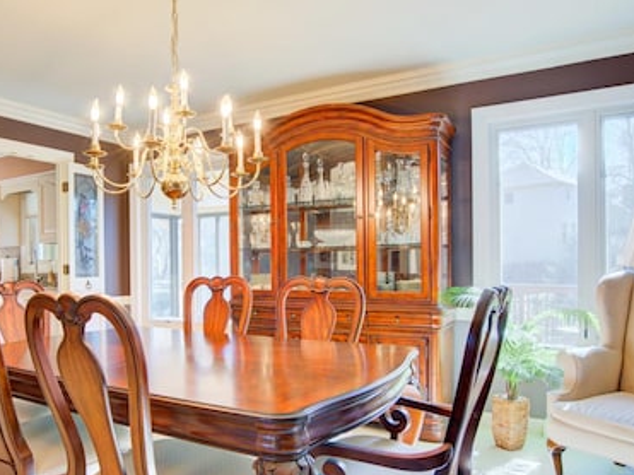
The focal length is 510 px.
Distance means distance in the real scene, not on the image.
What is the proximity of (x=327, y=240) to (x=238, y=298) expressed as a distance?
1.00 metres

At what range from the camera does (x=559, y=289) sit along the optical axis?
3.49 meters

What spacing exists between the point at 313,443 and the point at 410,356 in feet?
2.60

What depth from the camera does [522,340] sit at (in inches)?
122

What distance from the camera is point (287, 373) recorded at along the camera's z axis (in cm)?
172

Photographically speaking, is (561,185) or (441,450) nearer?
(441,450)

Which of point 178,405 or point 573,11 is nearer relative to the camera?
point 178,405

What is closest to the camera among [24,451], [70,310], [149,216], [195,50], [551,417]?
[70,310]

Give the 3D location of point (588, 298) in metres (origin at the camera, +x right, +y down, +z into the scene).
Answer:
(1.68, 0.39, 3.39)

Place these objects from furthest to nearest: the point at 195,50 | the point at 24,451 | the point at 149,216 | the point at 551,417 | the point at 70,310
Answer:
the point at 149,216, the point at 195,50, the point at 551,417, the point at 24,451, the point at 70,310

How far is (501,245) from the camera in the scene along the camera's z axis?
365cm

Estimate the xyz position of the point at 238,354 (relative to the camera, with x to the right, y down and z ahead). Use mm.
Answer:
(-332, 490, 2076)

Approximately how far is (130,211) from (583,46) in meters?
3.89

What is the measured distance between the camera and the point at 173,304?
206 inches

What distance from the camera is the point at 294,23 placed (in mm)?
2899

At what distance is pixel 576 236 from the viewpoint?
136 inches

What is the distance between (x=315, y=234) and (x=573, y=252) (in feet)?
5.54

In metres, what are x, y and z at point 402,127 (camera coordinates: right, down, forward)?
(0.54, -0.72, 3.50)

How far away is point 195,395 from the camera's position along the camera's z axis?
1415mm

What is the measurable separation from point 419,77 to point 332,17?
1115 millimetres

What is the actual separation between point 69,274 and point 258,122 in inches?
121

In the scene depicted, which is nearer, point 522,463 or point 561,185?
point 522,463

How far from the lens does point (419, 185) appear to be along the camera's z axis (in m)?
3.47
